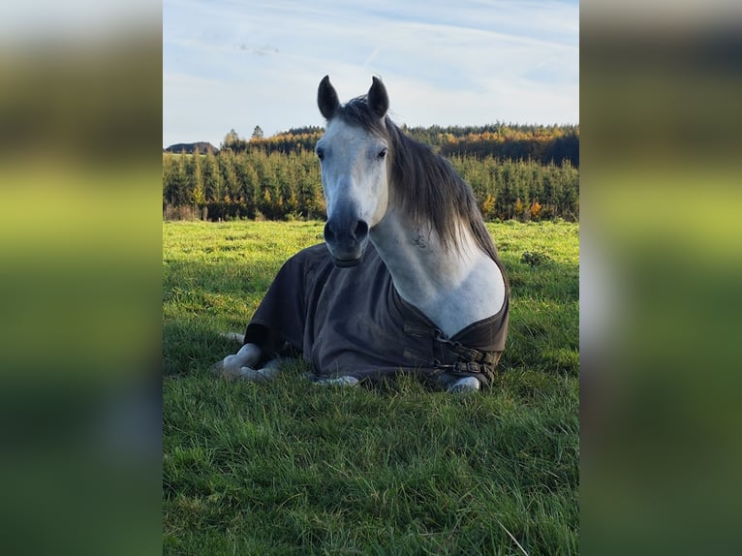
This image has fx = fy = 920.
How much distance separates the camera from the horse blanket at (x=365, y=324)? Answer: 399.4 cm.
